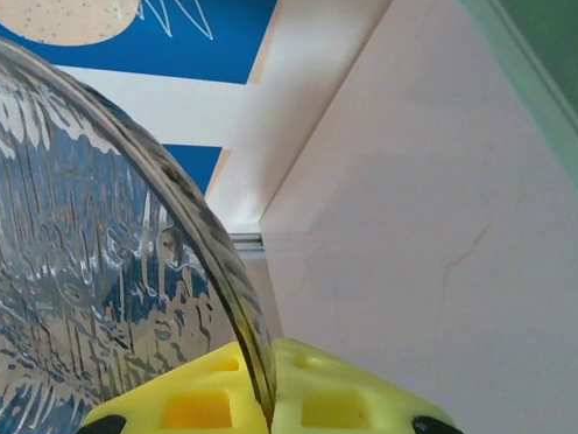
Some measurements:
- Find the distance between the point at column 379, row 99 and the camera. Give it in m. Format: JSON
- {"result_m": 0.541}
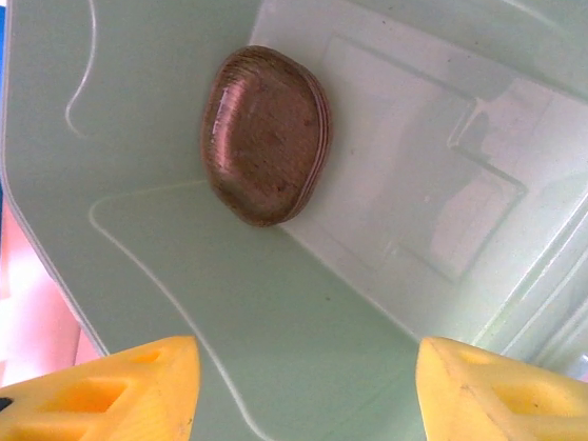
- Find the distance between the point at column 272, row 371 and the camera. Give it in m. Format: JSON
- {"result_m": 0.258}
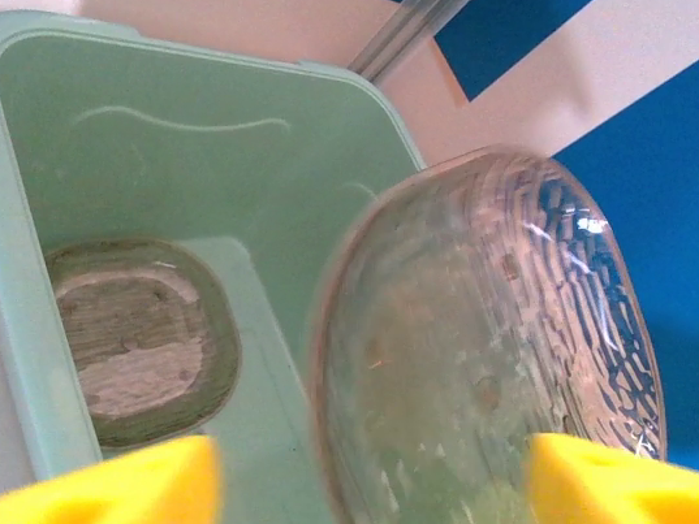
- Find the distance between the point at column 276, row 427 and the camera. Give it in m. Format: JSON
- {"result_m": 0.406}
